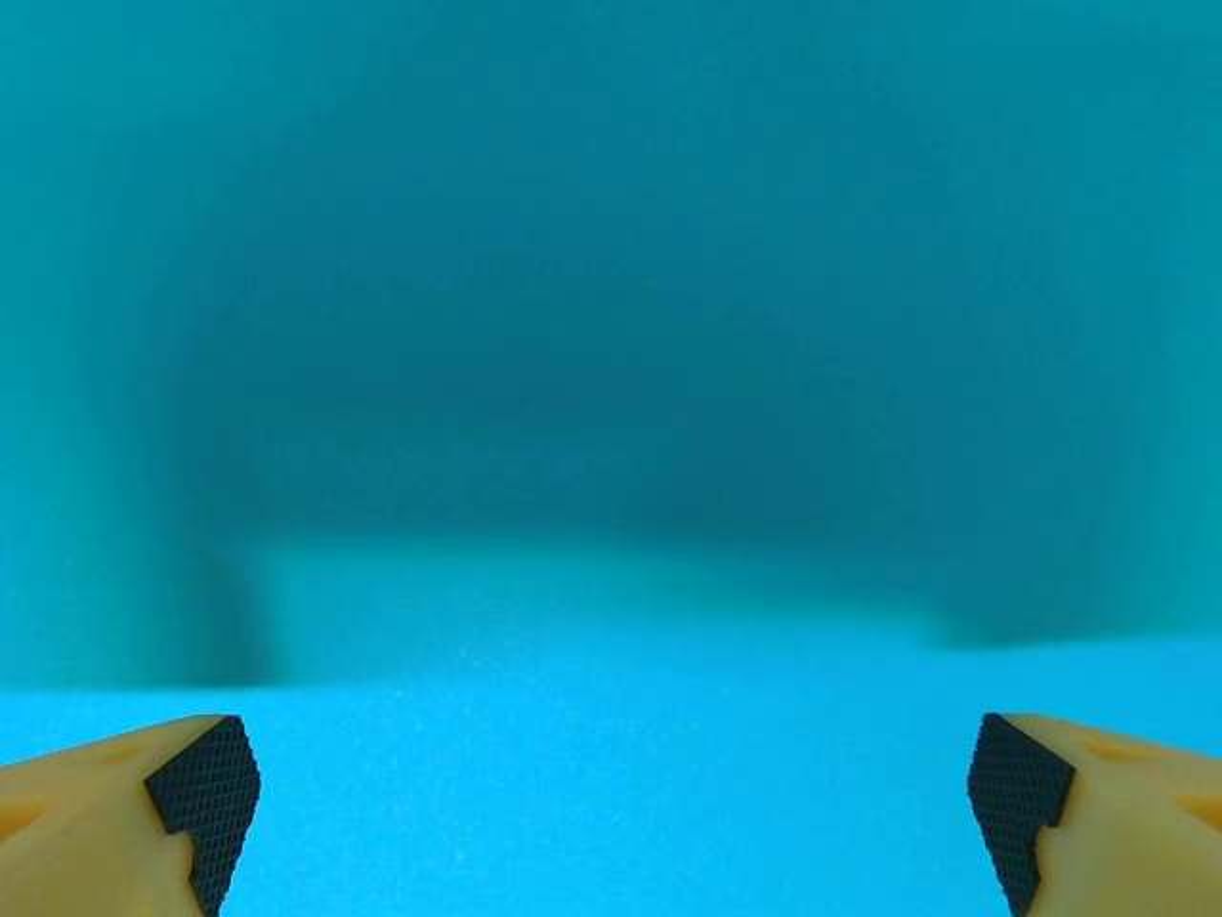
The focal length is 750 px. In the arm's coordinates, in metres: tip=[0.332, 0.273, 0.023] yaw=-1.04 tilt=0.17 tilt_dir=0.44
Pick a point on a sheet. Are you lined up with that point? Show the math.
Sheet: pixel (611, 287)
Where the gripper would land: (613, 681)
Gap right in the picture ≈ 0.000 m
Gap up in the picture ≈ 0.056 m
Picture right, in the arm's axes = (cos(yaw), sin(yaw)) = (cos(-1.04), sin(-1.04)) = (0.506, -0.862)
Picture up, in the arm's axes = (-sin(yaw), cos(yaw)) = (0.862, 0.506)
Move = gap right × picture right + gap up × picture up = 0.000 × (0.506, -0.862) + 0.056 × (0.862, 0.506) = (0.048, 0.028) m
Target = tip + move = (0.332, 0.273) + (0.048, 0.028) = (0.380, 0.301) m
Length of the move = √(0.048² + 0.028²) = 0.056 m
Lined up (within 0.02 m)? 0.056 ≥ 0.02, so no
